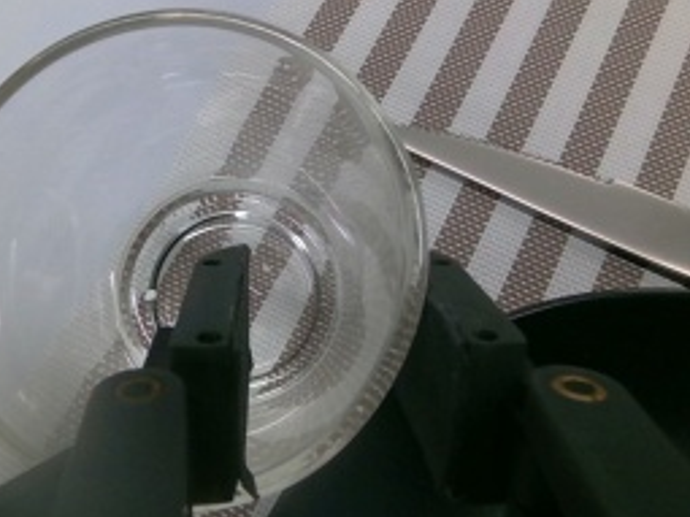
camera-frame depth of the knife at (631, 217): 18.6 centimetres
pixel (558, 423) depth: 6.8 centimetres
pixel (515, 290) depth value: 17.9 centimetres
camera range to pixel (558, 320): 14.9 centimetres
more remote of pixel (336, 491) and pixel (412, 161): pixel (412, 161)
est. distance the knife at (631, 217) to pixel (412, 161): 6.6 centimetres
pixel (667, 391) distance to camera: 15.8 centimetres
